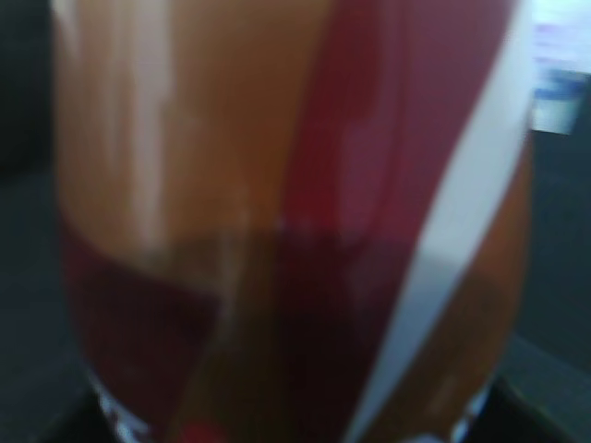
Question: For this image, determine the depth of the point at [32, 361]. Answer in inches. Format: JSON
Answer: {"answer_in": 4.8}

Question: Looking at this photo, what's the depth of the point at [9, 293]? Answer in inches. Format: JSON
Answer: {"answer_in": 5.3}

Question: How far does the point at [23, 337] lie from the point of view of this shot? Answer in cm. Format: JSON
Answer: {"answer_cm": 12.6}

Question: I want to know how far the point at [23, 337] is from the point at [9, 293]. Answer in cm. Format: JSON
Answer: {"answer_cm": 1.7}

